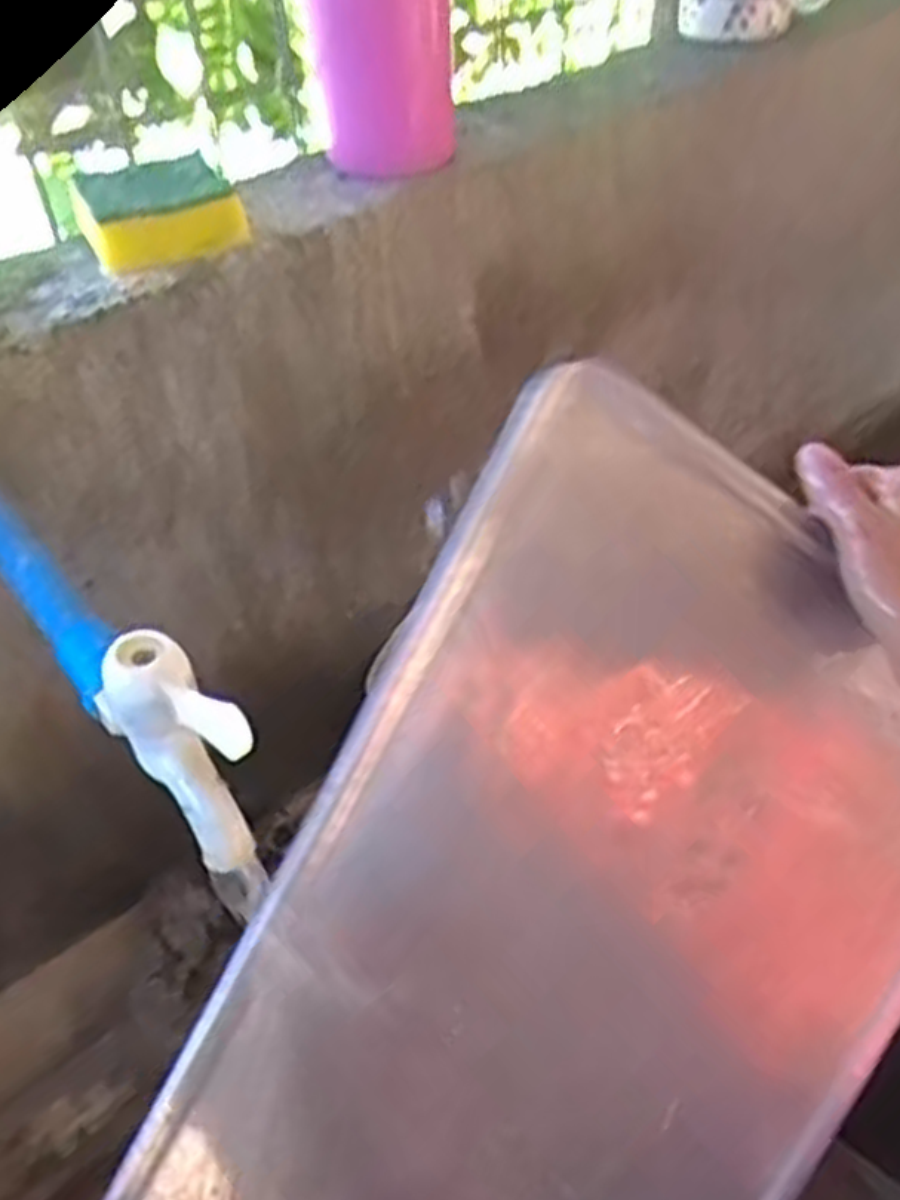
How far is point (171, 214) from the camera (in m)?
0.551
